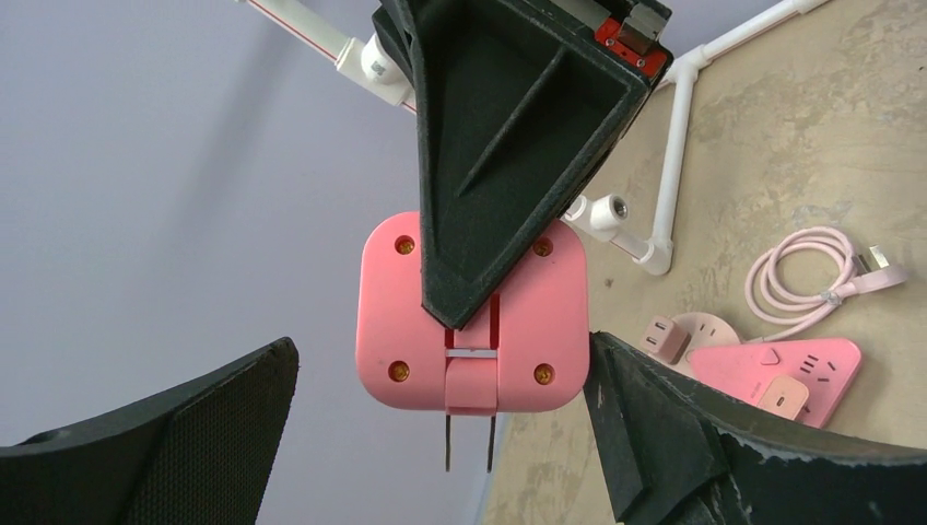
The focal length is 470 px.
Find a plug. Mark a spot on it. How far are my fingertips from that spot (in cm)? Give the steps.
Where the fingertips would meet: pixel (445, 343), depth ≈ 14.8 cm
Plug: pixel (665, 339), depth ≈ 48.3 cm
Ahead = object depth - fingertip depth = 48.3 - 14.8 = 33.5 cm
Right of the fingertips ≈ 20.9 cm
Down from the fingertips ≈ 5.1 cm
Total distance = √(ahead² + right² + down²) = √(33.5² + 20.9² + 5.1²) = 39.8 cm
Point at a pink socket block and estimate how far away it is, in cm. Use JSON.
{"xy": [526, 330], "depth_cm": 13.2}
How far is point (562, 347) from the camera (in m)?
0.131
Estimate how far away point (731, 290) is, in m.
0.538
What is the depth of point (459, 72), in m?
0.137
